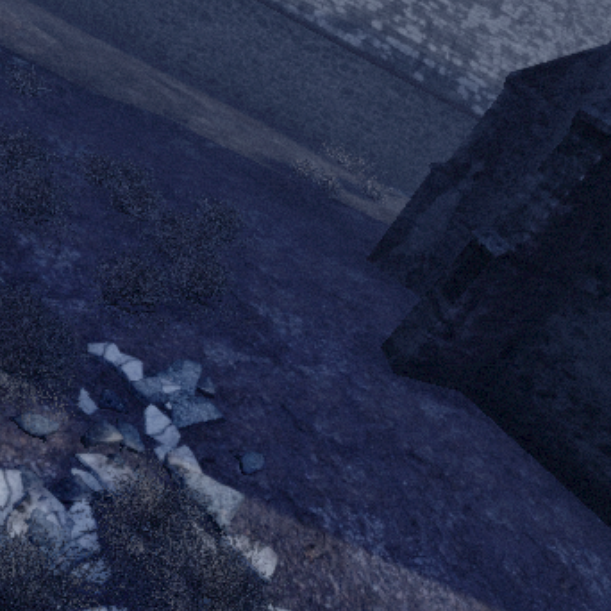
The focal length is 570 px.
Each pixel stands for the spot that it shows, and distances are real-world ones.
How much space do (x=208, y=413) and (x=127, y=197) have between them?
3.91m

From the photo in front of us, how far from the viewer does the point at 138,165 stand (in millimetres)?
9214

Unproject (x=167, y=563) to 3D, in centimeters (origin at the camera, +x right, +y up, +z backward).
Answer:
(-107, -197, -426)

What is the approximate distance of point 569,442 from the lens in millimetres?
8583

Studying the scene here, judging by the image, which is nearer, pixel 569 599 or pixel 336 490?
pixel 336 490

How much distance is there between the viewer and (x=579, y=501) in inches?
337

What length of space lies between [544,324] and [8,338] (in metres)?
7.04

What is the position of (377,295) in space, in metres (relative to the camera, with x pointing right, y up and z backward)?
(1.25, 0.18, -10.77)

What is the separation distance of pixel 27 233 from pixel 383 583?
5557 millimetres

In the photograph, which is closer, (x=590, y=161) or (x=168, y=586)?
(x=168, y=586)

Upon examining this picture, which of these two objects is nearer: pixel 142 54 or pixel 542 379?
pixel 542 379

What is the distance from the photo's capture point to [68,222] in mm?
7382

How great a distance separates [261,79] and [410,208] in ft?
27.4

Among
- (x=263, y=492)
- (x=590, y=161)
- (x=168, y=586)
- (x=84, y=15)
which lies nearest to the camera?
(x=168, y=586)

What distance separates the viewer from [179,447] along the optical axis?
5239 mm

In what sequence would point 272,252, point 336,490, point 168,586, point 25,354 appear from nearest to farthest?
point 168,586 < point 25,354 < point 336,490 < point 272,252

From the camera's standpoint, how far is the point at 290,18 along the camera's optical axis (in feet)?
53.9

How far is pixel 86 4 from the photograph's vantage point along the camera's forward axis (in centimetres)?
1607

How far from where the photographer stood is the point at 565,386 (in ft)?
28.0

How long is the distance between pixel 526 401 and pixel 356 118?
11.6 meters

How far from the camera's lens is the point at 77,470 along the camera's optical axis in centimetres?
449

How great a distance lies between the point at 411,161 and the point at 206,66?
7.00 meters

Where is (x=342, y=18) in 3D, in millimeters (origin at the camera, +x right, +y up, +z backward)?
(952, 8262, -16753)
